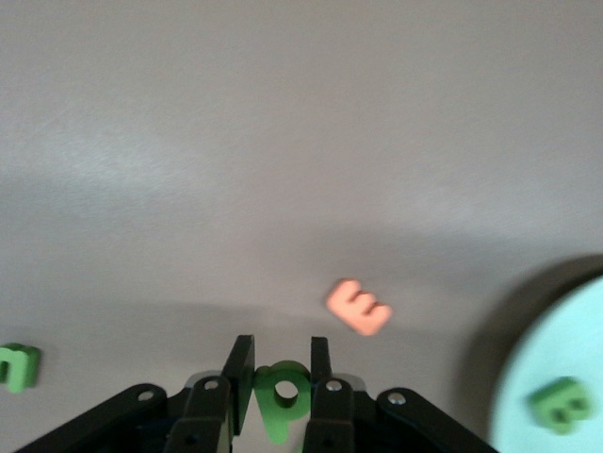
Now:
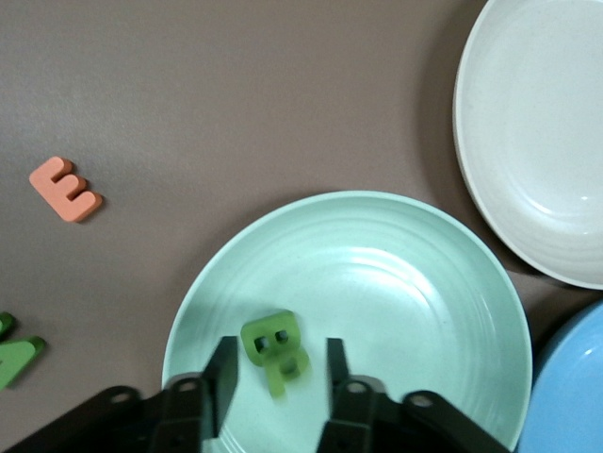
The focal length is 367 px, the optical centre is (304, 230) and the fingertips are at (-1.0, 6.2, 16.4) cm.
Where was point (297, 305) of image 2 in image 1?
[576, 370]
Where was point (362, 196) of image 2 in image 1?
out of view
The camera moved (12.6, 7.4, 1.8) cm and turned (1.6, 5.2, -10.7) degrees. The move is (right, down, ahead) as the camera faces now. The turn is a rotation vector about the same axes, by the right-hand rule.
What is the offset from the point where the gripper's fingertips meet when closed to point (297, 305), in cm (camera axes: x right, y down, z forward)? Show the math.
Match in image 1: (576, 370)
Lens distortion: small
Corrected for the turn = (576, 370) rotated by (-1.6, -5.2, 10.7) degrees = (501, 417)
Shift in x = 501 − 297 = 204 px
Pixels from centre = 501 − 304 = 197 px
Depth = (focal length × move right − pixels from centre × move ahead) / shift = (367 × 12.6 − 197 × 1.8) / 204 = (4624.2 − 354.6) / 204 = 4269.6 / 204 = 20.9 cm
Right of the camera = (x − centre x) × depth / focal length = (297 − 304) × 20.9 / 367 = -0.4 cm
Down from the camera = (y − centre y) × depth / focal length = (305 − 230) × 20.9 / 367 = 4.3 cm
From the fingertips = (right, down, depth) − fingertips = (-0.4, 4.3, 20.9) − (-1.0, 6.2, 16.4) = (0.6, -1.9, 4.5) cm
Between the fingers? no
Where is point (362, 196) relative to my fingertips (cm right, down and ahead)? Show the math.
Match in image 1: out of view, so can't triangulate
Depth by eye ≈ 18.6 cm
Right of the camera = (x − centre x) × depth / focal length = (362 − 304) × 18.6 / 367 = 2.9 cm
Down from the camera = (y − centre y) × depth / focal length = (196 − 230) × 18.6 / 367 = -1.7 cm
From the fingertips = (right, down, depth) − fingertips = (2.9, -1.7, 18.6) − (-1.0, 6.2, 16.4) = (3.9, -7.9, 2.2) cm
Between the fingers? no
